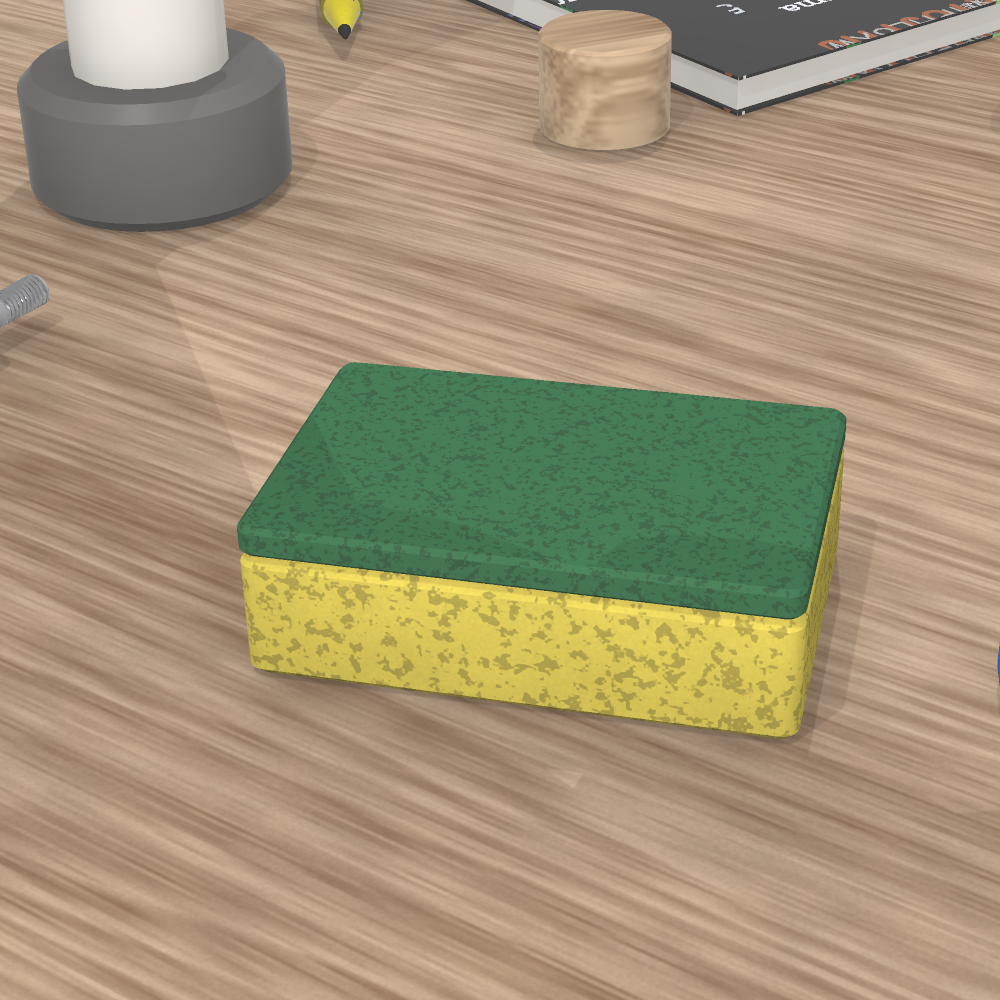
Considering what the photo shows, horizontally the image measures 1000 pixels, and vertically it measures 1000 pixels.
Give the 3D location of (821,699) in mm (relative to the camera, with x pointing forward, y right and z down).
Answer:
(377, 57, 35)

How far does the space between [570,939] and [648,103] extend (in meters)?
0.321

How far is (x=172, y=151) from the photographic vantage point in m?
0.543

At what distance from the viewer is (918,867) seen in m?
0.339

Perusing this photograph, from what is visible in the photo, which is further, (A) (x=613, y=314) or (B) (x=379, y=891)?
(A) (x=613, y=314)

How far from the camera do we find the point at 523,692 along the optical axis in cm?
37.4

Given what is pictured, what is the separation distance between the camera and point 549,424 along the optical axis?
0.400 metres

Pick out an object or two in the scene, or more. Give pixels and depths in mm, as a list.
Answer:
- sponge (550,546): 364 mm

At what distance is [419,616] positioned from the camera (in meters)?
0.371

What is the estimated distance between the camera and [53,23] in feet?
2.305

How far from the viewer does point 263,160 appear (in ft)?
1.840

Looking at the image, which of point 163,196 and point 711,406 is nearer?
point 711,406

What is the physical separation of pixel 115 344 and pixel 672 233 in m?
0.146

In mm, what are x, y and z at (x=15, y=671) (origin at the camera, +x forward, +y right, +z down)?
(390, -89, 31)

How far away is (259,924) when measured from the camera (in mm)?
331

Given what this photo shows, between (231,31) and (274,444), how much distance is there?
173mm

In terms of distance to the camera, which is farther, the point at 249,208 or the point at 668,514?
the point at 249,208

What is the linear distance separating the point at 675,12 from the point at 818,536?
33.5 cm
